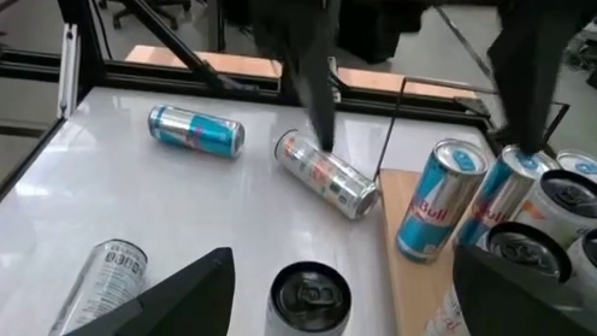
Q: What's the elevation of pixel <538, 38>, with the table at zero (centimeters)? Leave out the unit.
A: 32.8
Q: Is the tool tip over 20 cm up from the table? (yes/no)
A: yes
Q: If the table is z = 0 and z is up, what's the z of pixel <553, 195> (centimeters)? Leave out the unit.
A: 19.8
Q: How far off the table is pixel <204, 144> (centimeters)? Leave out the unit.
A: 2.8
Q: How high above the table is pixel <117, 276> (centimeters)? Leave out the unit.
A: 5.3
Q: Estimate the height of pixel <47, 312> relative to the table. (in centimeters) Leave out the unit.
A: 0.0
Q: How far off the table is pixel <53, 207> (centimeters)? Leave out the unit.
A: 0.0
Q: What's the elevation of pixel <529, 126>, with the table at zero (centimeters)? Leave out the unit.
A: 30.3
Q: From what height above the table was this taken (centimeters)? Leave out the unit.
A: 37.4
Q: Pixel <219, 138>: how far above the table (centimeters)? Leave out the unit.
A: 4.2
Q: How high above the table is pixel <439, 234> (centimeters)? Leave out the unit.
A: 9.6
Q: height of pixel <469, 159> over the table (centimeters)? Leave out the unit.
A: 17.8
